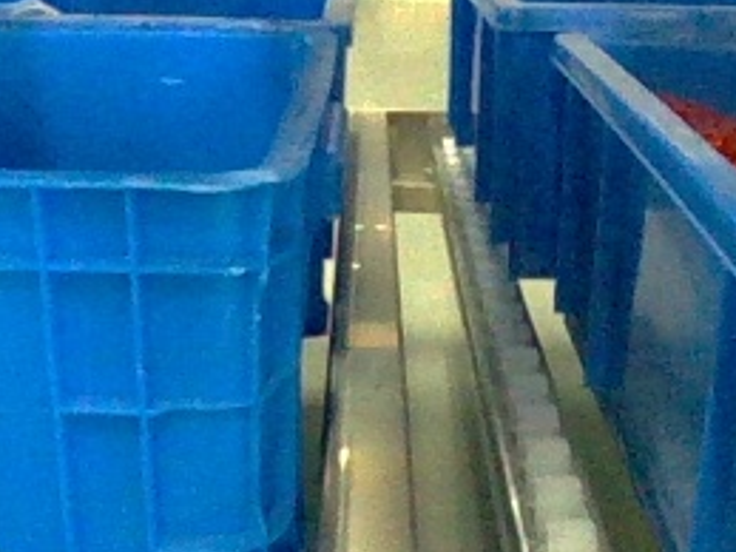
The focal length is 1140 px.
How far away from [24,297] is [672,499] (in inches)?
10.70

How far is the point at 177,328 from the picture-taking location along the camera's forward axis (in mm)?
354

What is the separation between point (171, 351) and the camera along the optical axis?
35.7 centimetres

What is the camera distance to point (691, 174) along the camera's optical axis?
38.6cm

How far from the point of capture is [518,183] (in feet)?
2.39

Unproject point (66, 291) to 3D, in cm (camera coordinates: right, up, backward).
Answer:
(-9.3, -0.5, -34.8)

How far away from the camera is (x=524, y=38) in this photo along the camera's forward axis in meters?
0.70

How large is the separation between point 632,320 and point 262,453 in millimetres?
222

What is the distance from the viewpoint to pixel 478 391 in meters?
0.62

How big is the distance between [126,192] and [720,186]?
18.8 cm

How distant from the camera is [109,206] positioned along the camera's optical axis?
1.105 feet

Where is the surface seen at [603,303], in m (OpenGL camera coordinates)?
(0.116, -0.014, -0.565)

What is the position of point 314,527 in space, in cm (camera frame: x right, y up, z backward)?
(-2.4, -11.1, -49.6)

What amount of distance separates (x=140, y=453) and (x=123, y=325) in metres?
0.05

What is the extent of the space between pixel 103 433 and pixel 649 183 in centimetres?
26.4

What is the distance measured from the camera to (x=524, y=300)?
0.70 metres

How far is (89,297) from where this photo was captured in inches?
13.73

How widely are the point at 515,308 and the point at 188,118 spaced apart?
8.85 inches
